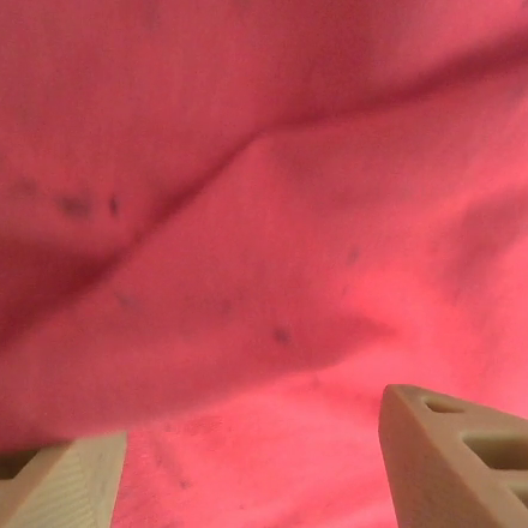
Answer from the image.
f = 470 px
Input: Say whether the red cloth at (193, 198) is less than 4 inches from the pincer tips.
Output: Yes.
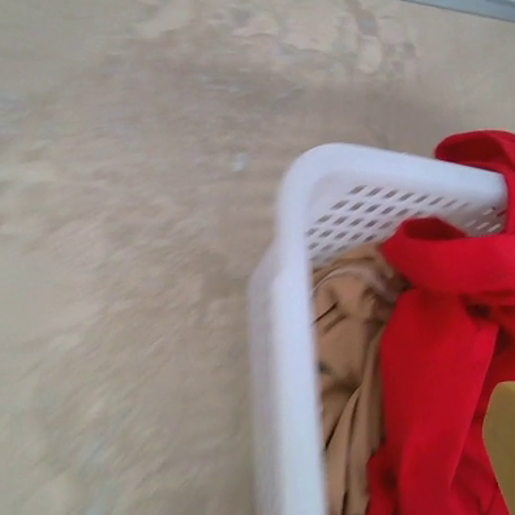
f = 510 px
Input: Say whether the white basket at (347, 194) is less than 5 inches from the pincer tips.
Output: No.
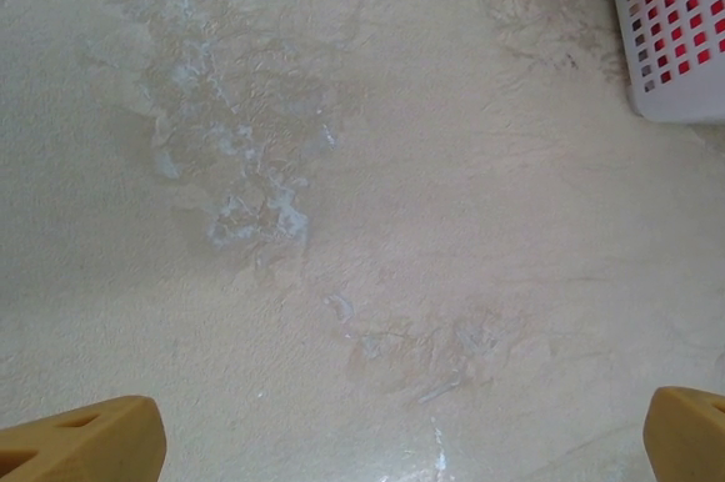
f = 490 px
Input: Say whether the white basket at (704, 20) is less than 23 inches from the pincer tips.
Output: Yes.
